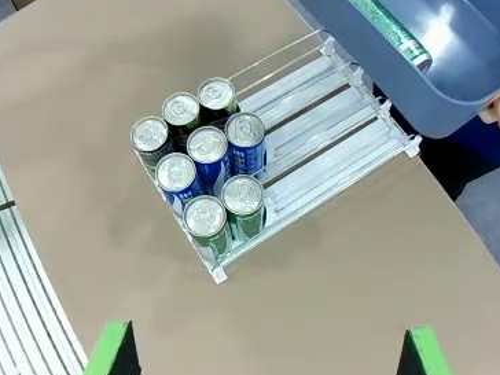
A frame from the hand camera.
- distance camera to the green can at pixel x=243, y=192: 59.8 centimeters
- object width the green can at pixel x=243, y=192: 4.5 centimeters
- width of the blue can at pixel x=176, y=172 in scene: 4.8 centimeters
